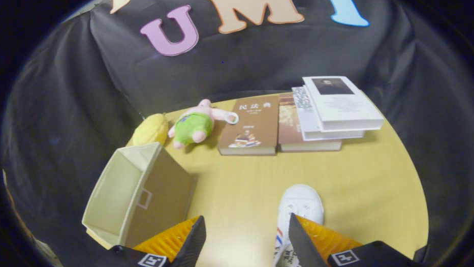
Camera-to-round wooden table at pixel x=244, y=190 range (m)?
Answer:
0.377 m
Give me the depth of the spot at pixel x=278, y=125. Use m.
Answer:
0.473 m
What is the depth value of the spot at pixel x=306, y=188 (m)?
Answer:
0.280 m
